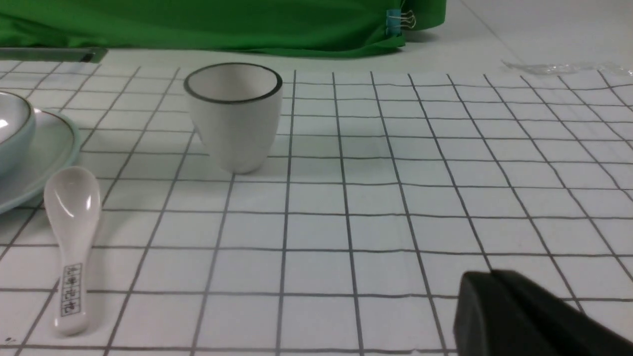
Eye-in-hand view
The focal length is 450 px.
Query: At what distance from the camera does point (273, 294) appear?
(A) 18.2 cm
(B) 45.7 cm
(C) 28.8 cm
(D) 72.5 cm
Result: (C) 28.8 cm
Query: At what distance from the camera does point (19, 178) appear?
(A) 66.6 cm
(B) 37.0 cm
Result: (B) 37.0 cm
Query: At what distance from the camera does point (290, 161) appear?
(A) 21.3 cm
(B) 40.9 cm
Result: (B) 40.9 cm
Query: At what distance from the camera does point (418, 298) appear?
(A) 15.9 cm
(B) 4.9 cm
(C) 8.8 cm
(D) 28.7 cm
Result: (D) 28.7 cm
